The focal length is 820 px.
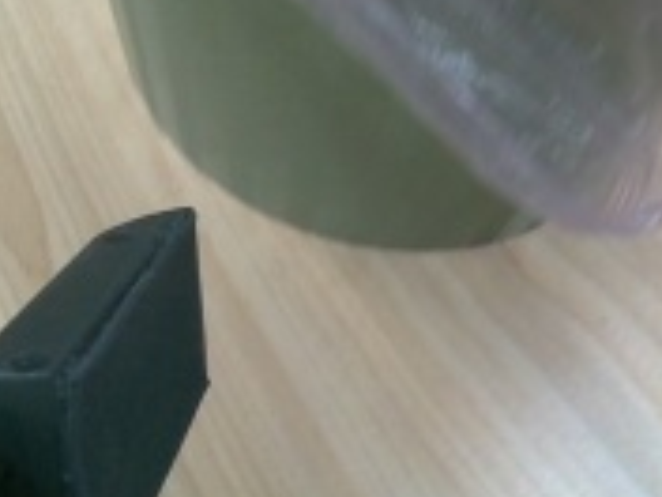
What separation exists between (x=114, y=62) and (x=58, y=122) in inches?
0.99

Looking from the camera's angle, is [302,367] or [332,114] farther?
[302,367]

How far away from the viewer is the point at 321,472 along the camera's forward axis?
191mm

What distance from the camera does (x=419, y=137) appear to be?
176 mm

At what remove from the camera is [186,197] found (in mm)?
219

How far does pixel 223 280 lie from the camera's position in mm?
211

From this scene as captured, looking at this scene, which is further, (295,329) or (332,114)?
(295,329)

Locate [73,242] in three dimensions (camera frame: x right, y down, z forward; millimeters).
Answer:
(-63, -2, 210)

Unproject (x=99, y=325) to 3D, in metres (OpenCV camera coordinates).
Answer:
(-0.020, 0.007, 0.074)

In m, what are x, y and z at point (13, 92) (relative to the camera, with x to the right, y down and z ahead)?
(-0.085, -0.043, 0.228)

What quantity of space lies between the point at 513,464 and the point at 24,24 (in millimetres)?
180

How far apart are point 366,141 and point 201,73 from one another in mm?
40

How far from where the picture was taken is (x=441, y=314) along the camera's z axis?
21.3cm

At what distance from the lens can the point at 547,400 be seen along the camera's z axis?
206 millimetres

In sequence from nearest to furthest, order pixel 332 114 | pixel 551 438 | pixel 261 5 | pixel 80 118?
pixel 261 5 → pixel 332 114 → pixel 551 438 → pixel 80 118

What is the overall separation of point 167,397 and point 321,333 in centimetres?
12.1

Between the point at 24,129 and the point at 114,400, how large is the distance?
0.547ft

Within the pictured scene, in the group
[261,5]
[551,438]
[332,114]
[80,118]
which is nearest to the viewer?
[261,5]

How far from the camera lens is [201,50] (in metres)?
0.175

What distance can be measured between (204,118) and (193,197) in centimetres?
2.8

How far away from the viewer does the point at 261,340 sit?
0.671 feet

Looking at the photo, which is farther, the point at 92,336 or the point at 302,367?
the point at 302,367

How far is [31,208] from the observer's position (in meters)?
0.213
